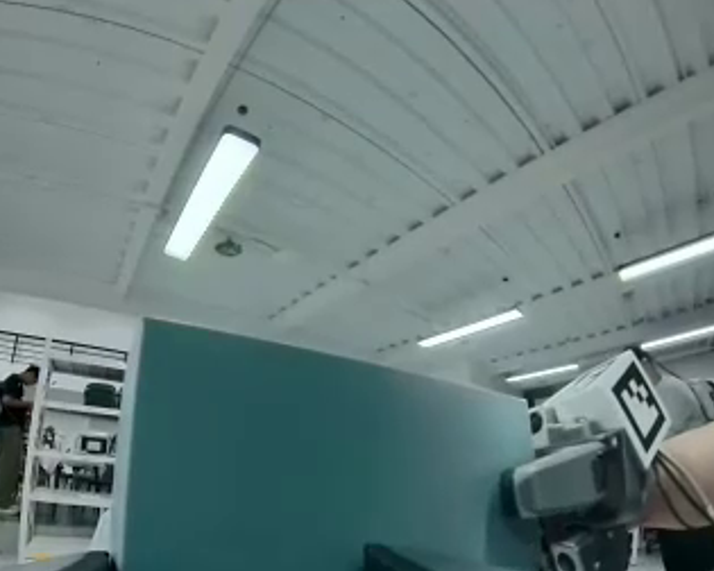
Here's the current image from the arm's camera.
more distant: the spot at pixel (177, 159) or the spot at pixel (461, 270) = The spot at pixel (461, 270)
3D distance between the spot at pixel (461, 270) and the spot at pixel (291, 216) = 1.79 m
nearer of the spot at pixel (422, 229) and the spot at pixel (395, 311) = The spot at pixel (422, 229)
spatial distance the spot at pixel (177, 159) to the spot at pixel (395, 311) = 3.08 m
